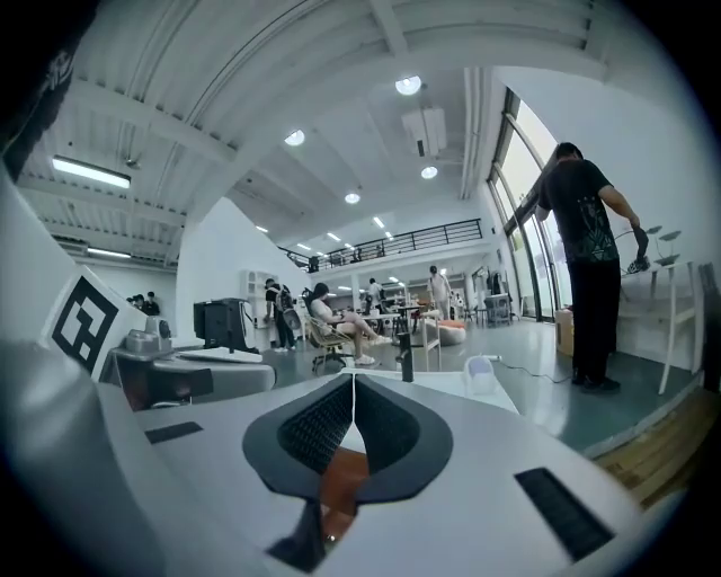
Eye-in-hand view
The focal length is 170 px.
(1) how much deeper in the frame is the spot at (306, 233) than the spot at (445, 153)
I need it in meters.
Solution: 3.85 meters
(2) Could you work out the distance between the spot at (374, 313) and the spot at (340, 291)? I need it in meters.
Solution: 5.52 meters
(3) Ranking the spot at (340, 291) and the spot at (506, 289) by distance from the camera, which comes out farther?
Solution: the spot at (340, 291)
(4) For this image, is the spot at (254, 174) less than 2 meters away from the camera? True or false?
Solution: false
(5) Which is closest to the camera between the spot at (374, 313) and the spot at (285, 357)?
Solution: the spot at (374, 313)
